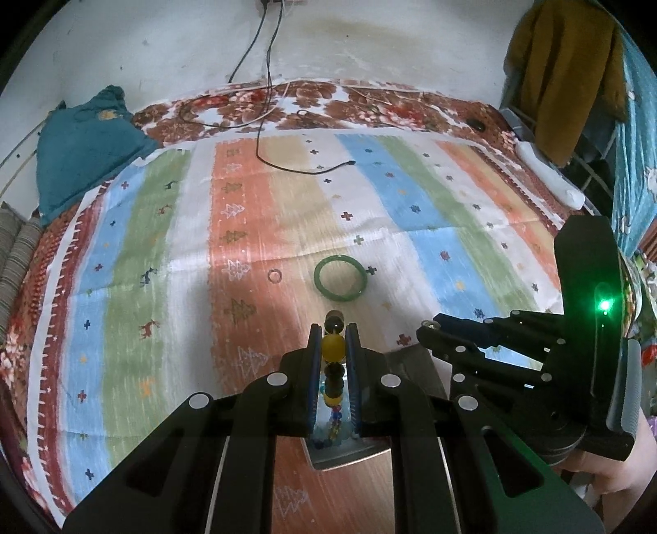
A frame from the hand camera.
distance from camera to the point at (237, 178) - 18 inches
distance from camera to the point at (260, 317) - 12 inches
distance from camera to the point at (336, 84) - 30 inches
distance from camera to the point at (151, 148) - 20 inches
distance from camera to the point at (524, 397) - 3 inches
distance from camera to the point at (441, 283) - 14 inches
